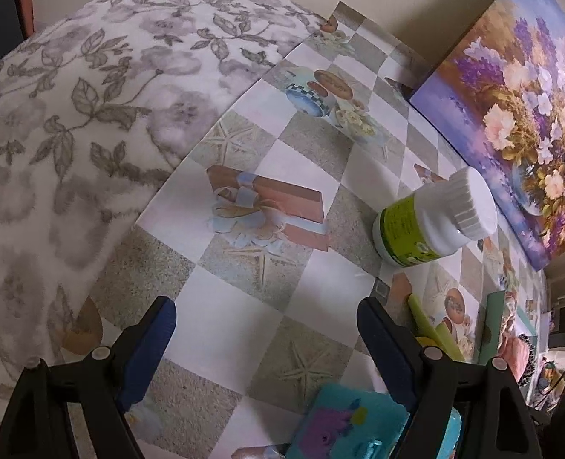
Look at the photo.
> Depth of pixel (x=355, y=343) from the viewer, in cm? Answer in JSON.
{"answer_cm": 18.5}
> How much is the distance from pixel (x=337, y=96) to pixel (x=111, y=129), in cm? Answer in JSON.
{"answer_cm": 23.7}
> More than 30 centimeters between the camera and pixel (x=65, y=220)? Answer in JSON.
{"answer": false}
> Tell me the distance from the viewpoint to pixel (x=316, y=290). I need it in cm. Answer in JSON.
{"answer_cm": 18.5}
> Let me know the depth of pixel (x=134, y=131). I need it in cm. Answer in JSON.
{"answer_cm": 16.5}
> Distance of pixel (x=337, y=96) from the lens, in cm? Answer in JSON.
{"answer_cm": 27.0}
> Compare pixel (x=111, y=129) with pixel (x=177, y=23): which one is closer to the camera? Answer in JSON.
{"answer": "pixel (x=111, y=129)"}
